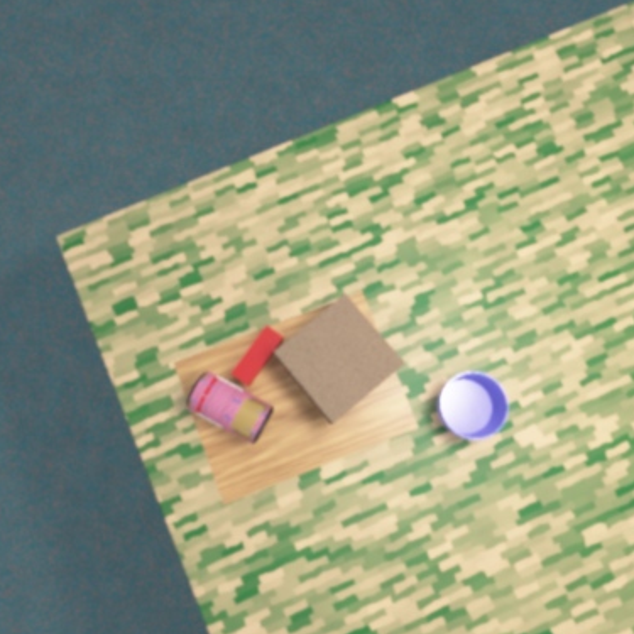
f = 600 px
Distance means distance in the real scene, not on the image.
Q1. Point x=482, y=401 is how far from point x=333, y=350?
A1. Roughly 25.9cm

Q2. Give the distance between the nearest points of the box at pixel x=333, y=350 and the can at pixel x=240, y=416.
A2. Roughly 5.1cm

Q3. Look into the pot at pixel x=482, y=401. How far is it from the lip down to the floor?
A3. Roughly 5.2cm

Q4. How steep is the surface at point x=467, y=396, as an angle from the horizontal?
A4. Roughly 0°

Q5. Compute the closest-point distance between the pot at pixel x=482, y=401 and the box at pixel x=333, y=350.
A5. Roughly 7.1cm

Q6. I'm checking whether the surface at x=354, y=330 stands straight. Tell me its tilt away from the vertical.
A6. Roughly 90°

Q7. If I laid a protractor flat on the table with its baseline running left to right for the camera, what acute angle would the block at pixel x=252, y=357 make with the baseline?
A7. Roughly 55°

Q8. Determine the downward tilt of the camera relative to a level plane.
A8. Roughly 79°

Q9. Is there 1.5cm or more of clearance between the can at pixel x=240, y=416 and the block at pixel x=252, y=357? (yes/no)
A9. No

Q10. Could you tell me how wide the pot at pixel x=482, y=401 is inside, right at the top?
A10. Roughly 9.7cm

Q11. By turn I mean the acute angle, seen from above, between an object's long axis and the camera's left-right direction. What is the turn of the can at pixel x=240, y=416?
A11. Roughly 28°

